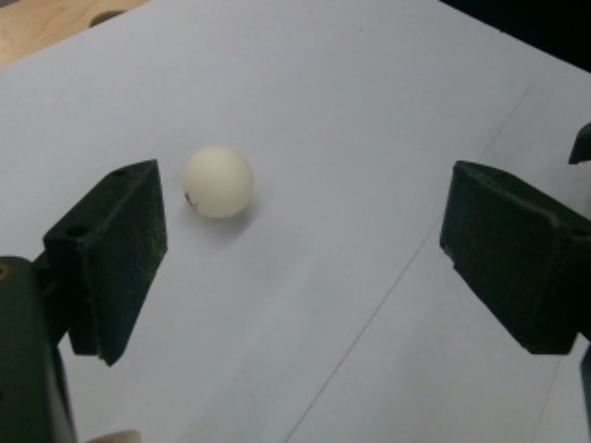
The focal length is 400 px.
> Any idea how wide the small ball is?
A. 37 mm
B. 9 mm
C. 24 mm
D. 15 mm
A
